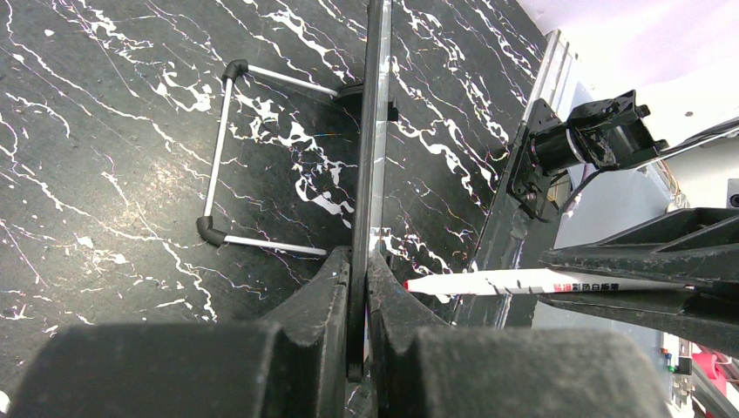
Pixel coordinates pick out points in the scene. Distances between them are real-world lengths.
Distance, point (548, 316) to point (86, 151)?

0.523 meters.

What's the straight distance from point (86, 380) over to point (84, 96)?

0.299 meters.

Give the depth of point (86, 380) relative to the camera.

0.030 meters.

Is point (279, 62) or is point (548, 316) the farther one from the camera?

Point (548, 316).

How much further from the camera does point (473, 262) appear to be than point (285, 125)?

0.096 meters.

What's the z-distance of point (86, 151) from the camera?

0.251 meters.

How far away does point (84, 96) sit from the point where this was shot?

0.257 meters.

